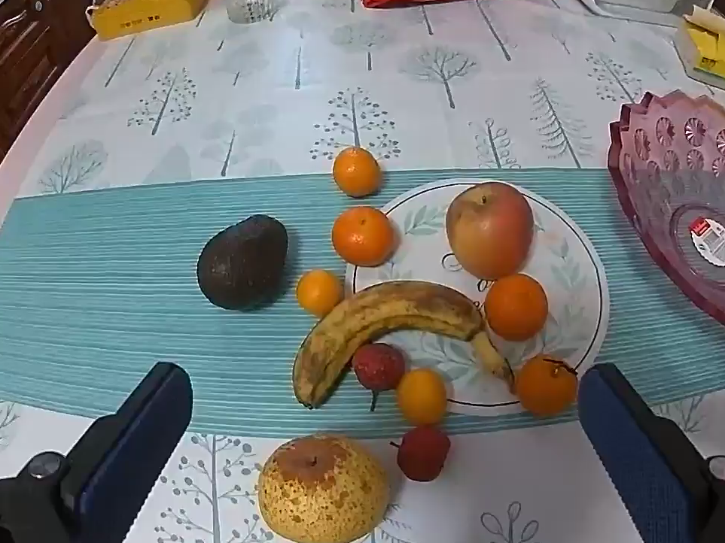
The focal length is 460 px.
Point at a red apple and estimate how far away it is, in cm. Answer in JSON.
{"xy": [488, 220], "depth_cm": 31.7}
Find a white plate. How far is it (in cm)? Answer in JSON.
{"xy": [564, 261], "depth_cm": 35.5}
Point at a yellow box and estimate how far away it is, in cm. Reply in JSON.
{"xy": [175, 0], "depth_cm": 59.5}
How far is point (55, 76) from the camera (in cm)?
134.2
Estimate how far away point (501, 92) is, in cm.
48.4
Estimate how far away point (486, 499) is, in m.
0.25
